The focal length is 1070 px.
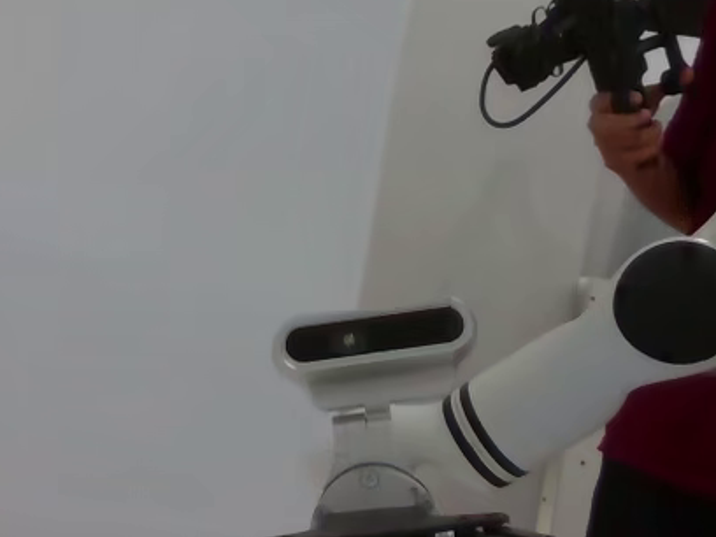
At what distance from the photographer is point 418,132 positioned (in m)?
1.821

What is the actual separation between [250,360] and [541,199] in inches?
40.62

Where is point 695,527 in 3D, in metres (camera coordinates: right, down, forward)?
(0.335, 0.259, 1.111)

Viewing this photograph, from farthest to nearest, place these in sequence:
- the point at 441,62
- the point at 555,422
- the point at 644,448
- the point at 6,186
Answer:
the point at 441,62 → the point at 644,448 → the point at 6,186 → the point at 555,422

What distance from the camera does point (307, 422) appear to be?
91.4cm

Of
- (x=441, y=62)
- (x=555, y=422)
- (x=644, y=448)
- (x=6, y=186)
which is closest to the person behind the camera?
(x=555, y=422)

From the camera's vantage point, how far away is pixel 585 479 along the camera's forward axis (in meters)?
1.778

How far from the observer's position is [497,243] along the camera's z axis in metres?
1.840

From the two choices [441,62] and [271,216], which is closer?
[271,216]

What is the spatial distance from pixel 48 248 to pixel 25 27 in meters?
0.188

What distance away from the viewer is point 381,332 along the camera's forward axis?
1.872 ft

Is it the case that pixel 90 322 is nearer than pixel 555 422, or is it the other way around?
pixel 555 422

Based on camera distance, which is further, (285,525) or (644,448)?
(644,448)

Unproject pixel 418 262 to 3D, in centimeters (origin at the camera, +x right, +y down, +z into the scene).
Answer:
(10.4, -1.1, 185.6)

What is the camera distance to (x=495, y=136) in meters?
1.814

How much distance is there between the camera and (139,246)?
35.47 inches

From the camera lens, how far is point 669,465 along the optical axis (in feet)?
3.707

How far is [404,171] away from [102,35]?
0.979m

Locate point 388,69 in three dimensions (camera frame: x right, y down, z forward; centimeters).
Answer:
(2.6, -17.0, 91.3)

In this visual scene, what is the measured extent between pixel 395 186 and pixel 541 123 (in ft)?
0.861

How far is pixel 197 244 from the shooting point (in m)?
0.904

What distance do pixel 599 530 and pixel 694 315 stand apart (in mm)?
681

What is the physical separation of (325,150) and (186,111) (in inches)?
4.83
